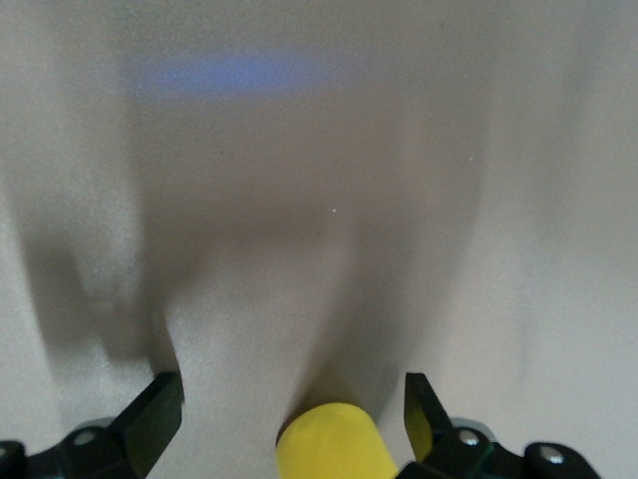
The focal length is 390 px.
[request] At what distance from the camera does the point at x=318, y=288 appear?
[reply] 0.149 meters.
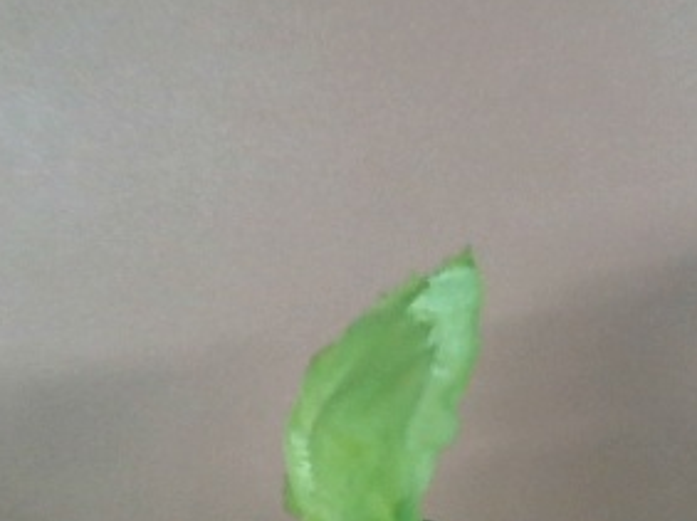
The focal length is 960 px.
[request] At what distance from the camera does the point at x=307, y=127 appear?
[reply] 0.291 meters.
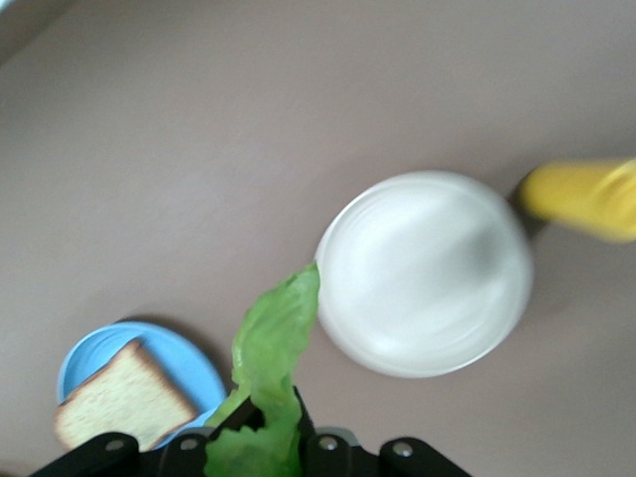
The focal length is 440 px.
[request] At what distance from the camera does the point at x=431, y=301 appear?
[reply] 0.447 meters.
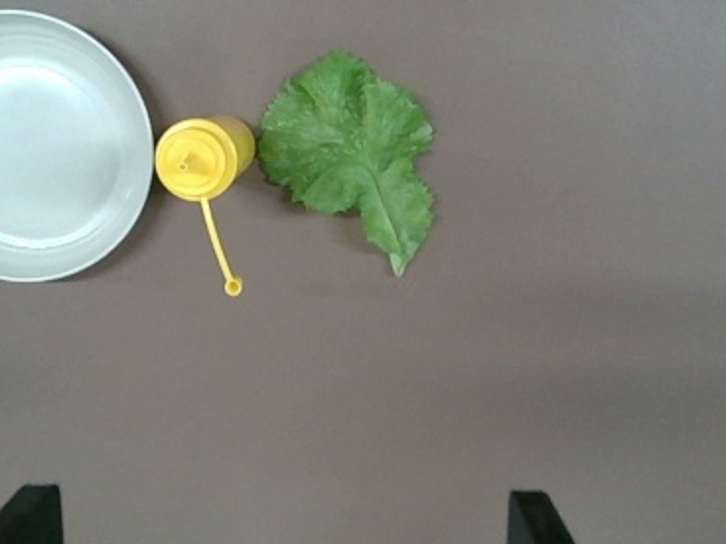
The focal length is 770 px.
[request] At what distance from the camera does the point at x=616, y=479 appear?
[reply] 0.653 meters.
